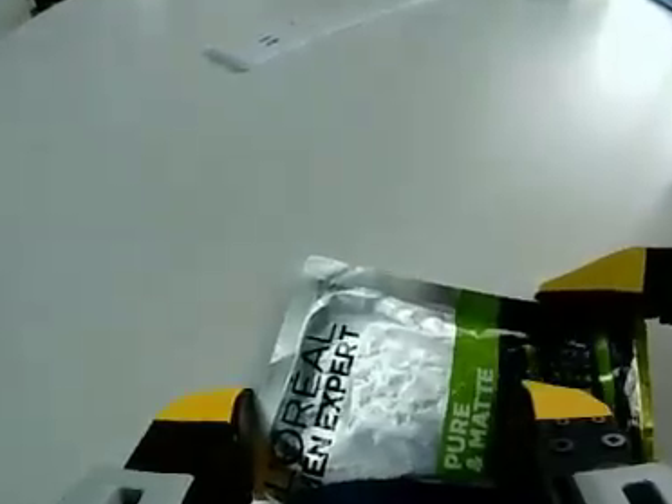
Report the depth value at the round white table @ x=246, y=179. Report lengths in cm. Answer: approx. 18.7 cm
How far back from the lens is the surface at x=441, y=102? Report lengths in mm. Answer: approx. 223 mm
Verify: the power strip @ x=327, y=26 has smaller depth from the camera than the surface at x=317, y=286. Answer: no
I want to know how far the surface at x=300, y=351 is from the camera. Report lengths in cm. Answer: approx. 13.5 cm
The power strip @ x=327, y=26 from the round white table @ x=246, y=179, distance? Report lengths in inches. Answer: approx. 7.5 in
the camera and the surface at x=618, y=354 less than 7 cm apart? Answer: no
